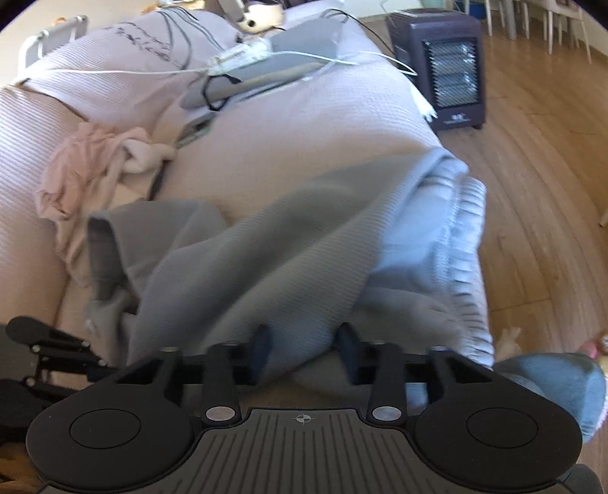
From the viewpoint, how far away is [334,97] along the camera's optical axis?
340 millimetres

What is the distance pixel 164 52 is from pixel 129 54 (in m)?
0.163

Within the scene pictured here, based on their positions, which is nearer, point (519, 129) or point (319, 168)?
point (319, 168)

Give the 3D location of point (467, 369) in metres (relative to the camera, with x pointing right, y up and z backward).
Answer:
(0.048, -0.032, -0.070)

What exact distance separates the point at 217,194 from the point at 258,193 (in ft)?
0.216

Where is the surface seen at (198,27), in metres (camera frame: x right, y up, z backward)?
(-0.522, 1.139, -0.957)

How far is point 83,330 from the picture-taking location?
310 millimetres

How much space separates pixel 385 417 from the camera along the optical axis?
5.4 centimetres

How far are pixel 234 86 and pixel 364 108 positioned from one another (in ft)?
1.140

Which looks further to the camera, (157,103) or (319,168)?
(157,103)

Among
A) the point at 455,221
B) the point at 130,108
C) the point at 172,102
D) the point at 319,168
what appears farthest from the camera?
the point at 172,102

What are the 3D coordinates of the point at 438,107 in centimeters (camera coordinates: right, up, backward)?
(42.5, 49.0, -74.0)

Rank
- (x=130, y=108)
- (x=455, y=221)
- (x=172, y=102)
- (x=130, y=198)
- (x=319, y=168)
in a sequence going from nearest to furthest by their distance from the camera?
(x=455, y=221) < (x=319, y=168) < (x=130, y=198) < (x=130, y=108) < (x=172, y=102)

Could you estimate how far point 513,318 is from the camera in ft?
1.537

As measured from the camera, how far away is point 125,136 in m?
0.351

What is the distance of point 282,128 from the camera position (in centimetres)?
34.6

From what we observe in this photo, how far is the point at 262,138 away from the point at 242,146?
0.106 feet

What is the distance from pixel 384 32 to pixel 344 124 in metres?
2.675

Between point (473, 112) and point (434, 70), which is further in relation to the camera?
point (473, 112)

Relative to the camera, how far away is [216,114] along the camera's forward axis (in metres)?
0.531

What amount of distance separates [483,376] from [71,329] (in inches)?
19.04

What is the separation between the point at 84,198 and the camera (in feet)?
1.106

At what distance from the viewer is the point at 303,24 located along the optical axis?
0.554 meters
